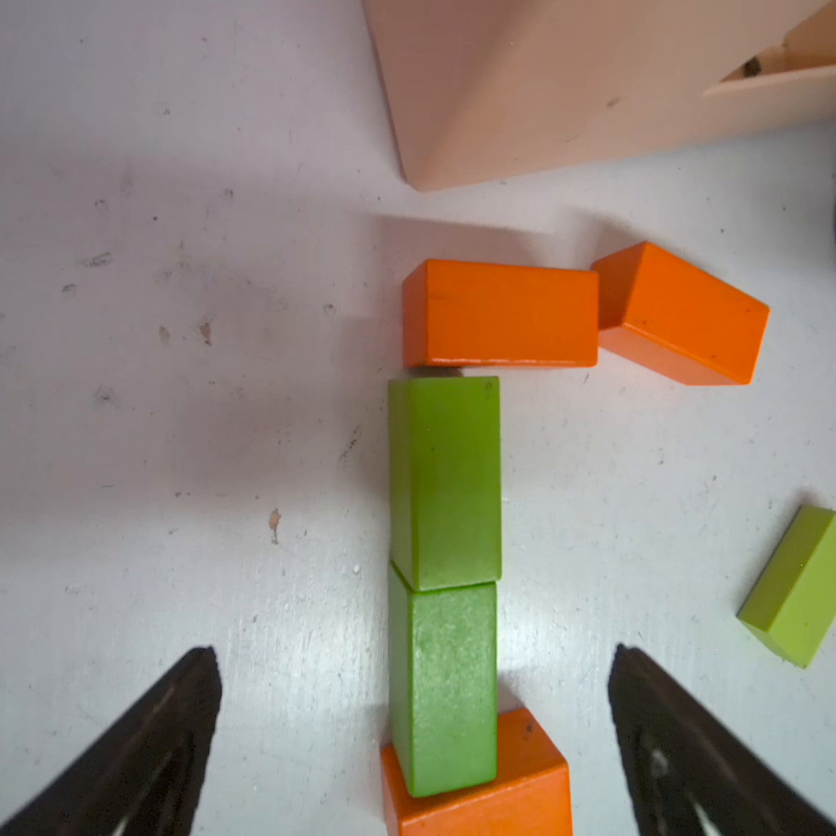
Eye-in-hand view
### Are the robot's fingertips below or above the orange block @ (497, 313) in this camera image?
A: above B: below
B

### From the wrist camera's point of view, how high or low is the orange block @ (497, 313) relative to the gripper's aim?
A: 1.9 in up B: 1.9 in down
A

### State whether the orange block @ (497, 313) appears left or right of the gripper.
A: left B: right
B

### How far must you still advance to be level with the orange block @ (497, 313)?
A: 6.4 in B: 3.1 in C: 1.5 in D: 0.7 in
B

